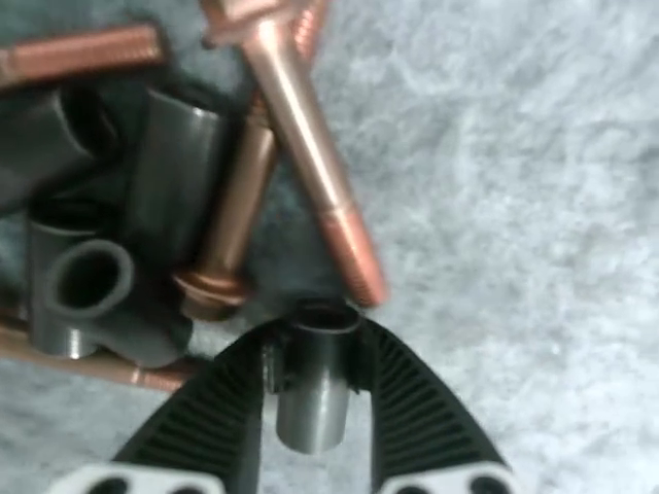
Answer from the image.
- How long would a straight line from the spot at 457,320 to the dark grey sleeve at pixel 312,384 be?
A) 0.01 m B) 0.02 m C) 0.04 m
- C
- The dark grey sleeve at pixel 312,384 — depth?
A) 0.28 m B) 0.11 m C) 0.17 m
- B
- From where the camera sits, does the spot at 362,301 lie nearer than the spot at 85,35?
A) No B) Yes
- A
